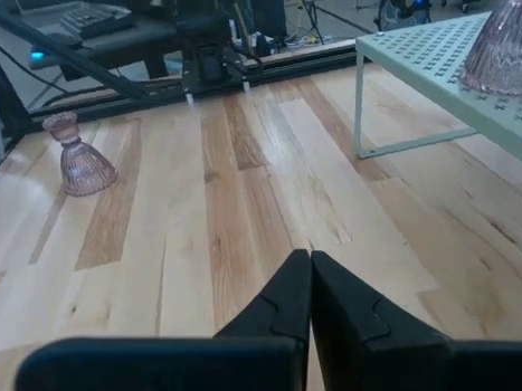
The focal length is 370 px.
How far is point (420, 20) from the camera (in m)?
3.246
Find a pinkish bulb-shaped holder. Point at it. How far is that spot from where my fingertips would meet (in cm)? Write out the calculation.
Where the fingertips would meet: at (312, 265), depth ≈ 10.9 cm
Pinkish bulb-shaped holder: at (87, 169), depth ≈ 45.4 cm
Ahead = object depth - fingertip depth = 45.4 - 10.9 = 34.5 cm
Right of the fingertips ≈ -24.8 cm
Down from the fingertips ≈ -6.1 cm
Distance = √(ahead² + right² + down²) = √(34.5² + (-24.8)² + (-6.1)²) = 42.9 cm
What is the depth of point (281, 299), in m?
0.072
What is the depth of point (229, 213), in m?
0.386
